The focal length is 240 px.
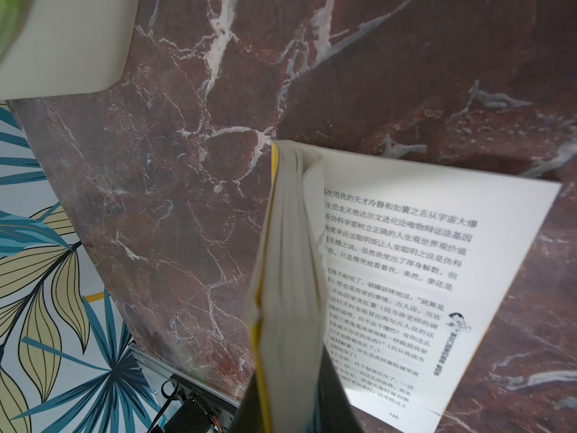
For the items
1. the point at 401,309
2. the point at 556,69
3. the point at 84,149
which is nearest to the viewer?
the point at 556,69

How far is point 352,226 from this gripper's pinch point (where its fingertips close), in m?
0.09

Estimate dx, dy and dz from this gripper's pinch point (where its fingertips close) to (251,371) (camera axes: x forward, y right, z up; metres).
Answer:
(0.234, -0.051, -0.145)

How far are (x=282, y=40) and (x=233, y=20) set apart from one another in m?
0.04

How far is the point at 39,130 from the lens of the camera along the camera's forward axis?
1.390 feet

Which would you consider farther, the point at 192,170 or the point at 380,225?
the point at 192,170

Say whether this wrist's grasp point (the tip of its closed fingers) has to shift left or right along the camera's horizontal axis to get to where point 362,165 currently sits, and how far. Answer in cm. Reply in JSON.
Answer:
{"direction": "right", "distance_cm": 4.2}

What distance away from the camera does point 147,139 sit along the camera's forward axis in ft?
0.85

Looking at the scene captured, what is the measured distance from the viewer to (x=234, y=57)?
168 mm

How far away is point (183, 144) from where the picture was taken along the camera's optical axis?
0.23 metres

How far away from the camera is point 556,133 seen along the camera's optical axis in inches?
3.93

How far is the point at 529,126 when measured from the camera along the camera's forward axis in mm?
103

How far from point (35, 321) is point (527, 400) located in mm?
772

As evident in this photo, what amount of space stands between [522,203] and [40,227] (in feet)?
2.52

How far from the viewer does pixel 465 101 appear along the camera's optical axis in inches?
4.39

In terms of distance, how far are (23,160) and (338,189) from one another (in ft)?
2.28

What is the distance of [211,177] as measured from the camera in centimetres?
22.8

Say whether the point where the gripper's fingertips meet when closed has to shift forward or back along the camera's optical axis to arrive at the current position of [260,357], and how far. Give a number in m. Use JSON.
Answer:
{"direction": "back", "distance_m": 0.031}

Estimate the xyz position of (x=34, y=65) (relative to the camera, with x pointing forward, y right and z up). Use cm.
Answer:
(17.6, -18.3, 10.1)

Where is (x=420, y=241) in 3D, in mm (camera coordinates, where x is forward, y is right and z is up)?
(144, 79, -14)

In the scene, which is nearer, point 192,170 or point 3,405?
point 192,170

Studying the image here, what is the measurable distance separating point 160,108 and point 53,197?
519mm

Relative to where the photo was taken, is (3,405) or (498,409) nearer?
(498,409)

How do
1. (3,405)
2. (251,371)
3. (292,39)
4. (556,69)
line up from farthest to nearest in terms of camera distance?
(3,405), (251,371), (292,39), (556,69)

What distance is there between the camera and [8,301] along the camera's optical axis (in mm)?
489

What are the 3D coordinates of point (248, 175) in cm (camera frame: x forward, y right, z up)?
(20.2, -3.3, 3.2)

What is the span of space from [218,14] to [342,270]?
7.30 inches
